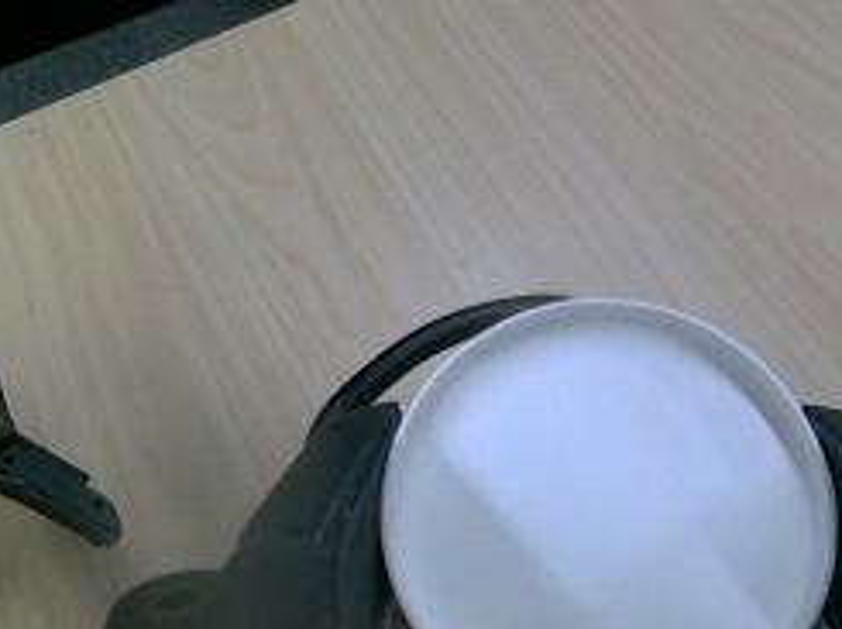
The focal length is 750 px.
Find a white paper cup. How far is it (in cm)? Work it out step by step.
Location: (610, 510)
Endpoints: (409, 621), (806, 423)
Apparent size = √((806 - 409)² + (621 - 423)²) = 444 px
Actual size ≈ 5.0 cm
Distance from the camera = focal length × actual size / apparent size = 750 × 5.0 / 444 = 8.4 cm
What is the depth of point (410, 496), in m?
0.086
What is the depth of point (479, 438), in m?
0.088
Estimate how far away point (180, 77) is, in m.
0.363
